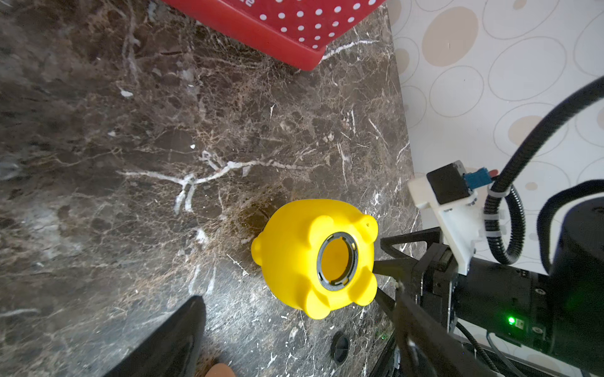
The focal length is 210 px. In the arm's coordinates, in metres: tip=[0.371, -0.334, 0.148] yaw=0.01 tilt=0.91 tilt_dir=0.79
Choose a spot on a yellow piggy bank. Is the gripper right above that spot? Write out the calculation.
Yellow piggy bank: at (313, 245)
Going straight down, the gripper lands at: (200, 261)
Error right in the picture ≈ 0.041 m
Error up in the picture ≈ 0.020 m
Picture right, in the arm's axes = (cos(yaw), sin(yaw)) = (cos(0.01), sin(0.01)) = (1.000, 0.010)
Picture up, in the arm's axes = (-sin(yaw), cos(yaw)) = (-0.010, 1.000)
Move = error right · picture right + error up · picture up = 0.041 · (1.000, 0.010) + 0.020 · (-0.010, 1.000) = (0.041, 0.020) m
New position = tip + move = (0.371, -0.334) + (0.041, 0.020) = (0.412, -0.314) m
Distance to move = √(0.041² + 0.020²) = 0.046 m
Lined up (within 0.02 m)? 0.046 ≥ 0.02, so no
